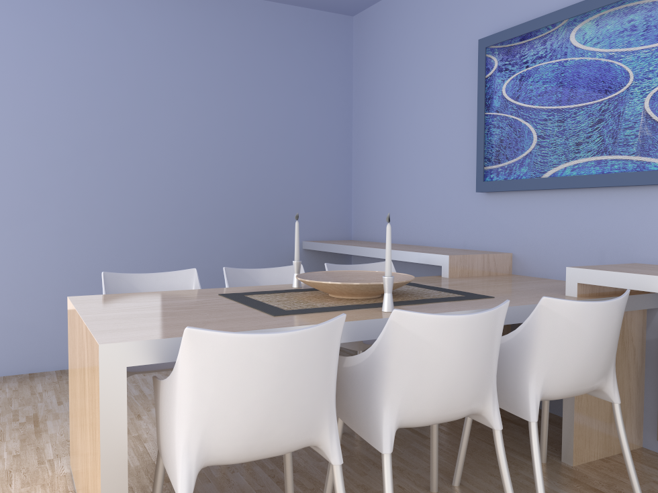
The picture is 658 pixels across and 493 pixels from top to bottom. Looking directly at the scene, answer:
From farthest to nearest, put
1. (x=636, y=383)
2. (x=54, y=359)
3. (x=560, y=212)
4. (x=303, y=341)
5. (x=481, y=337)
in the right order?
(x=54, y=359)
(x=560, y=212)
(x=636, y=383)
(x=481, y=337)
(x=303, y=341)

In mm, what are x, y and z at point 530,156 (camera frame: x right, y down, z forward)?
(1078, -482, 3195)

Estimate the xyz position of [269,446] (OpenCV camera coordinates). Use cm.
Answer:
(-15, 52, 154)

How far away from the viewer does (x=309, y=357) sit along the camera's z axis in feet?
5.00

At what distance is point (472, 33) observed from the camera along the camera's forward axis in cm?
367

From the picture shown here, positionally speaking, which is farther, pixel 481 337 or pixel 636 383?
pixel 636 383

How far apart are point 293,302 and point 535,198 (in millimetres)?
1663

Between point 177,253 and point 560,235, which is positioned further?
point 177,253

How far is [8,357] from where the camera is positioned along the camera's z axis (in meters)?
3.86

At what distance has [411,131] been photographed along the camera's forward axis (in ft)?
13.9

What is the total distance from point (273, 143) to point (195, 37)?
95 centimetres

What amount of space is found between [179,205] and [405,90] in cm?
184

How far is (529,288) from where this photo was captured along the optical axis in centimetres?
276

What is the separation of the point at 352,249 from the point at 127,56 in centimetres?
206

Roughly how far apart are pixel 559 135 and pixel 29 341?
3.47 meters

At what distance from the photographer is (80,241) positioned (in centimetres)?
403

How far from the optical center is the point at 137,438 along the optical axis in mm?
2804

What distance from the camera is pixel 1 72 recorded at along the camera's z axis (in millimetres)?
3753

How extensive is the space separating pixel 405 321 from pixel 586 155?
170 centimetres

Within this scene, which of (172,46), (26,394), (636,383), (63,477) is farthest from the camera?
(172,46)

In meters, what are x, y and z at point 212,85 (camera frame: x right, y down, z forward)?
(-0.86, -1.19, 4.40)

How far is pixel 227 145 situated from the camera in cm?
447

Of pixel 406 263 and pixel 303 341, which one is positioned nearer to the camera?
pixel 303 341
